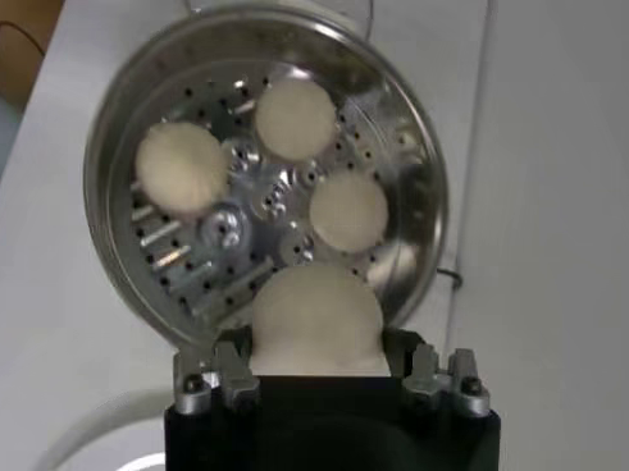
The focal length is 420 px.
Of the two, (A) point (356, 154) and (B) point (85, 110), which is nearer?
(A) point (356, 154)

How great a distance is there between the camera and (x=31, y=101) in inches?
18.61

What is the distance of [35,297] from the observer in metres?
0.45

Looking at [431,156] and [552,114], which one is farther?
[552,114]

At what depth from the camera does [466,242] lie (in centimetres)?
62.6

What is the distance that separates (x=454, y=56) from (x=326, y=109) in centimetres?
39.8

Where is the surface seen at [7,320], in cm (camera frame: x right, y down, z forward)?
(-33.2, 9.2, 43.5)

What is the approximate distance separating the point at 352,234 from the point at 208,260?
13.3 cm

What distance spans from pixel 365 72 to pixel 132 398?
425mm

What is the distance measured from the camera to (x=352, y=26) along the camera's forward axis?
2.014ft

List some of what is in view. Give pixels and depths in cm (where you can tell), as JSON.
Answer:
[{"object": "held baozi", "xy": [317, 318]}, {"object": "steamer", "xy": [127, 117], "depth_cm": 32.9}]

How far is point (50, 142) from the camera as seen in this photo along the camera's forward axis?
0.47m

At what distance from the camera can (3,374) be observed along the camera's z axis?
1.401ft

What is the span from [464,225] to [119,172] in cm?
48.8

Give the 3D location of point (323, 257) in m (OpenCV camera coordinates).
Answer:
(0.008, 0.022, 0.407)

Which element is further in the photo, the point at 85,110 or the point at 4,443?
the point at 85,110

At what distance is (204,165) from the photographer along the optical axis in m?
0.34

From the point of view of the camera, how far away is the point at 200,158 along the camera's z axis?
1.103 feet
